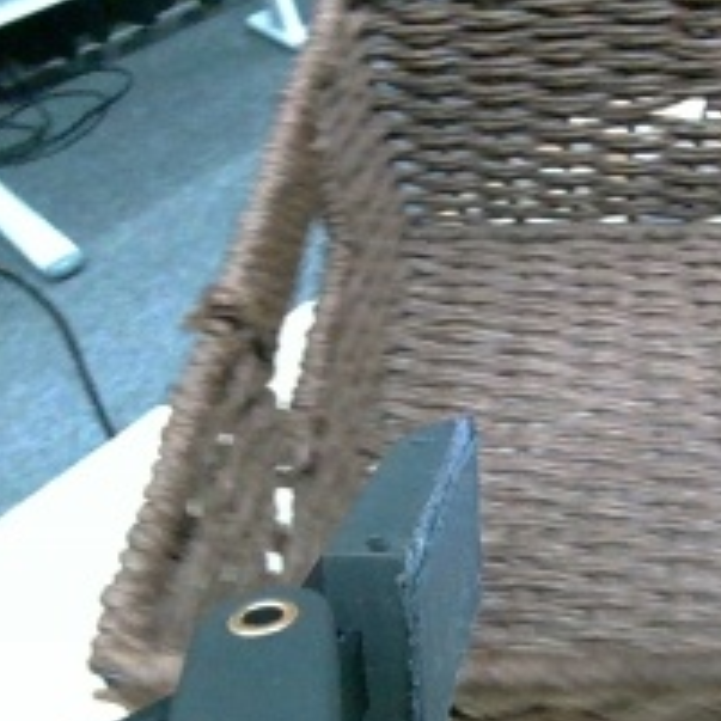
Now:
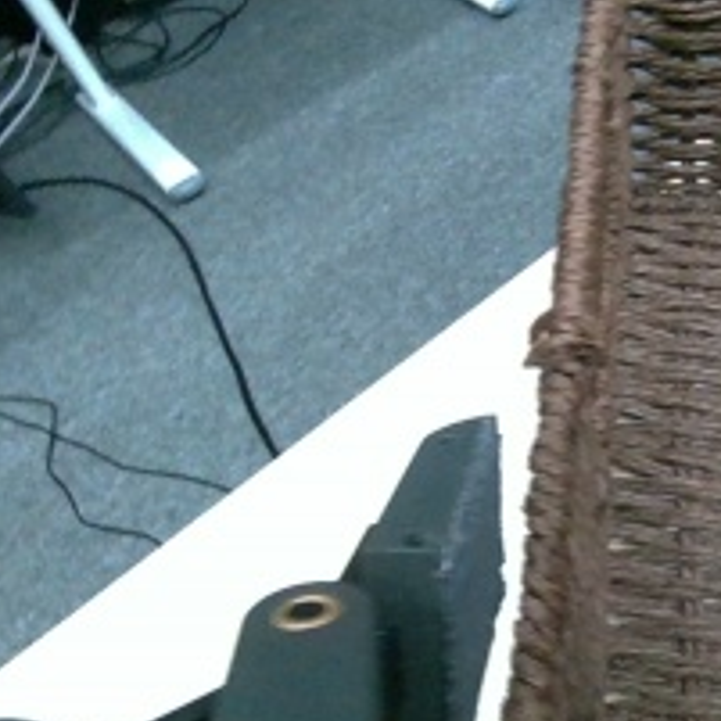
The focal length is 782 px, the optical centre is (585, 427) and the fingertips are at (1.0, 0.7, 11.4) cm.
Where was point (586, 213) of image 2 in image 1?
[263, 210]
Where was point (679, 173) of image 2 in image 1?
[451, 205]
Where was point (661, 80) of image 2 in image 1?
[415, 120]
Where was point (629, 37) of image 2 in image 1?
[373, 82]
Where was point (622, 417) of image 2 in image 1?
[387, 418]
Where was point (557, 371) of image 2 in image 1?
[211, 335]
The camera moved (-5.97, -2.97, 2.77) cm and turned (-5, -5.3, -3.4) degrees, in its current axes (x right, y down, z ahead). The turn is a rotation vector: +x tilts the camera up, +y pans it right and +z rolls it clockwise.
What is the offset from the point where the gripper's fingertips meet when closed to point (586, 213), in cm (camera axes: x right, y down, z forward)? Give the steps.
Same point in image 1: (263, 210)
Lens distortion: small
Without the rotation = (263, 210) rotated by (5, 5.3, 3.4) degrees = (352, 126)
Shift in x = 352 − 586 = -234 px
Pixels from centre = 352 − 585 = -233 px
Depth = (focal length × move right − pixels from centre × move ahead) ÷ shift = (782 × (-5.97) − (-233) × 2.77) ÷ (-234) = (-4668.54 − (-645.41)) ÷ (-234) = -4023.13 ÷ (-234) = 17.2 cm
Right of the camera = (x − centre x) × depth ÷ focal length = (586 − 585) × 17.2 ÷ 782 = 0.0 cm
Down from the camera = (y − centre y) × depth ÷ focal length = (213 − 427) × 17.2 ÷ 782 = -4.7 cm
Offset = (right, down, depth) − fingertips = (0.0, -4.7, 17.2) − (1.0, 0.7, 11.4) = (-1.0, -5.4, 5.8) cm
Between the fingers? no
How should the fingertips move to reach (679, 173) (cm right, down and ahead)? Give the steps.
Same point in image 1: (451, 205)
Lens distortion: small
Without the rotation = (451, 205) rotated by (5, 5.3, 3.4) degrees = (537, 126)
Shift in x = 537 − 679 = -142 px
Pixels from centre = 537 − 585 = -48 px
Depth = (focal length × move right − pixels from centre × move ahead) ÷ shift = (782 × (-5.97) − (-48) × 2.77) ÷ (-142) = (-4668.54 − (-132.96)) ÷ (-142) = -4535.58 ÷ (-142) = 31.9 cm
Right of the camera = (x − centre x) × depth ÷ focal length = (679 − 585) × 31.9 ÷ 782 = 3.8 cm
Down from the camera = (y − centre y) × depth ÷ focal length = (173 − 427) × 31.9 ÷ 782 = -10.4 cm
Offset = (right, down, depth) − fingertips = (3.8, -10.4, 31.9) − (1.0, 0.7, 11.4) = (2.8, -11.1, 20.5) cm
Between the fingers? no
